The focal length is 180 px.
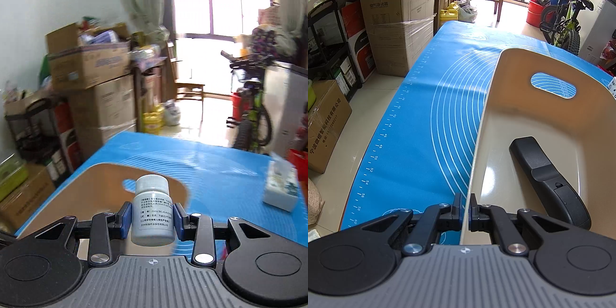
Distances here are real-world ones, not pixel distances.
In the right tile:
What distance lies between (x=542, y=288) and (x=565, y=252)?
2.0 centimetres

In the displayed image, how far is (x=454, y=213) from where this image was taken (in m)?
0.098

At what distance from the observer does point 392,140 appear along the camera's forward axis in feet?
0.845

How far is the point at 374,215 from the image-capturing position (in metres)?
0.206

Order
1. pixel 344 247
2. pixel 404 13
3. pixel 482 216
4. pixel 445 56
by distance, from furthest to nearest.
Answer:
1. pixel 404 13
2. pixel 445 56
3. pixel 482 216
4. pixel 344 247

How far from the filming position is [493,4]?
1.674m

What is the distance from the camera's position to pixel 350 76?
780 mm

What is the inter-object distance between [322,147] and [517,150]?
2.618 ft

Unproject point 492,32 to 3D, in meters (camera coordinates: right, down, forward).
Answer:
(0.089, -0.370, 0.443)

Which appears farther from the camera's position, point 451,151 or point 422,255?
point 451,151

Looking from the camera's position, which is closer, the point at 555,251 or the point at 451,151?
the point at 555,251

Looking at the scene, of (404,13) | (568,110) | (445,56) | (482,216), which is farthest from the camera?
(404,13)

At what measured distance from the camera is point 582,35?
0.965 metres

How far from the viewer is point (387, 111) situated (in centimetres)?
28.1

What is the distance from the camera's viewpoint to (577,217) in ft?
0.522

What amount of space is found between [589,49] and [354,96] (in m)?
1.762

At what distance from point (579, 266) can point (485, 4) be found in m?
2.622

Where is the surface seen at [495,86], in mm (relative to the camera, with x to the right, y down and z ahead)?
(50, -102, 251)

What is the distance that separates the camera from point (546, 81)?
354 mm

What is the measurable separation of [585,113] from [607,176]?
117 millimetres

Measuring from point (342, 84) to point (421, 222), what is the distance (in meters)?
0.990

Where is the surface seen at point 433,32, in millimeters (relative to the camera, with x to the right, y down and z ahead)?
(-210, -882, 1053)

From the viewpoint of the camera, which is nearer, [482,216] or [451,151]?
[482,216]
